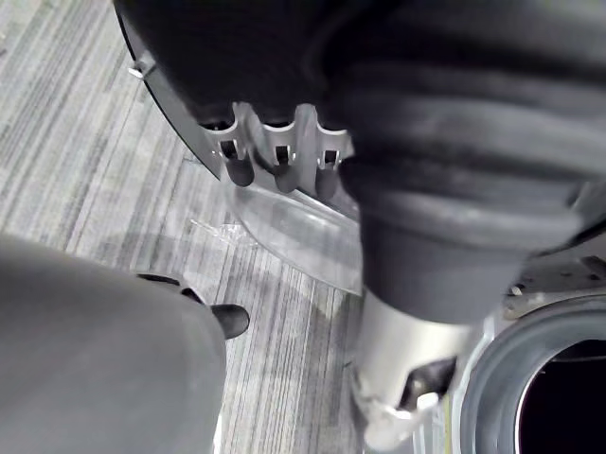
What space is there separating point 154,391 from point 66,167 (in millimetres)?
616

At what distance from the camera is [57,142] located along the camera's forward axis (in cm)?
57.3

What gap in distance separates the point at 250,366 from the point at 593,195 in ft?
1.895

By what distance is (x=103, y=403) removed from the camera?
121mm

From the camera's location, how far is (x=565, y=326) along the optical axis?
0.295 m

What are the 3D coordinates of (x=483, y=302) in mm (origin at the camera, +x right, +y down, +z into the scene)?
(41, 16, 67)

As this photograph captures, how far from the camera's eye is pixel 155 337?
0.160 metres

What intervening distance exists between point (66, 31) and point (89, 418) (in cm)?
86.8

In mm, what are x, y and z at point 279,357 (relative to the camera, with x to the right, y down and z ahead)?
(-61, 253, 597)

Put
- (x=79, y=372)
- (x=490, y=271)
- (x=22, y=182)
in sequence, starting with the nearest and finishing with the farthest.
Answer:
1. (x=490, y=271)
2. (x=79, y=372)
3. (x=22, y=182)

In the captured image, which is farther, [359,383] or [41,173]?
[41,173]

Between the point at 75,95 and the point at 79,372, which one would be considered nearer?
the point at 79,372

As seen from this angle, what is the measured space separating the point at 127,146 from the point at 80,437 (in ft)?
2.098

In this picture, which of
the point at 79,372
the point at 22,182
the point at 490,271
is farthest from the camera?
the point at 22,182

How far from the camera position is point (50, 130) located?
575 millimetres

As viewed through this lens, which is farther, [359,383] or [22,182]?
[22,182]

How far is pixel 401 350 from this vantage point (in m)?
0.105

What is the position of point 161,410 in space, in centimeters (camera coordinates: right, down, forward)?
(-7.8, 9.2, 15.1)

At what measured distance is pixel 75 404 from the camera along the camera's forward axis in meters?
0.111

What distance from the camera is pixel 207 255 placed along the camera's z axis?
1.971 feet

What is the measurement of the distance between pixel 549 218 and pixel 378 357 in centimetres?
7.6

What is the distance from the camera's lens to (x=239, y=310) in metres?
0.563
